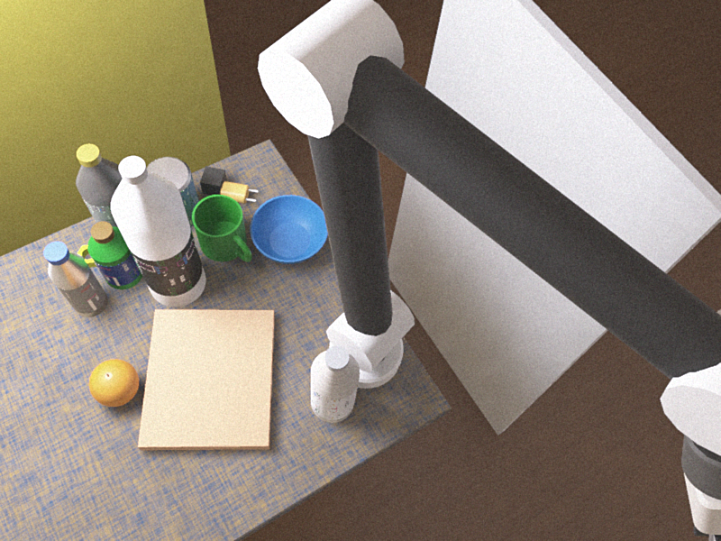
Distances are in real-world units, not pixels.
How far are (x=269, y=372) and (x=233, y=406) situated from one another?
0.070 m

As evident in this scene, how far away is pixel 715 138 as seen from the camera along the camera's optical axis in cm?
247.0

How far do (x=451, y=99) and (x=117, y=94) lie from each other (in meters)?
0.641

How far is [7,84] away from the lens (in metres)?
1.149

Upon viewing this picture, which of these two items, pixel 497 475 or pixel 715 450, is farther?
pixel 497 475

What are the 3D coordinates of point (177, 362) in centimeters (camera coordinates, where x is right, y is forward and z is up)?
(-26.9, 100.2, -13.6)

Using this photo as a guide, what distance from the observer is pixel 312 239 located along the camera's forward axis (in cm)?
112.6

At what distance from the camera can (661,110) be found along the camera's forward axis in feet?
8.250

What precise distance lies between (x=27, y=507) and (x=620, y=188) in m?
0.953

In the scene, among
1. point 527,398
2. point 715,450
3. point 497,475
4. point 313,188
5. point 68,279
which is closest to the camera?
point 715,450

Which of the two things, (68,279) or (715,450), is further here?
(68,279)

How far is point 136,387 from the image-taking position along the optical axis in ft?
3.177

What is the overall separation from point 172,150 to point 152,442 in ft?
2.526

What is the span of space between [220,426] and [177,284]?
21.6 centimetres

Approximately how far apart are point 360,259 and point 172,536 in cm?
47.3

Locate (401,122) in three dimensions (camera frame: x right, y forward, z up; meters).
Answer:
(0.033, 0.542, 0.118)

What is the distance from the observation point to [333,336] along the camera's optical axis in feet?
3.089

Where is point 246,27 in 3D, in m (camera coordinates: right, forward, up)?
(-0.431, 2.569, 0.917)

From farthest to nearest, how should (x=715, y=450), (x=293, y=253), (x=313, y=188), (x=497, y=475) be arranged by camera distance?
(x=313, y=188), (x=497, y=475), (x=293, y=253), (x=715, y=450)

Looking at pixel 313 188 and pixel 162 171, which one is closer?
pixel 162 171

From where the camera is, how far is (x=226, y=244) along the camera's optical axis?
1060 mm

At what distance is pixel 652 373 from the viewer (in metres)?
2.038

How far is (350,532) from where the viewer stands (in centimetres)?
178.1
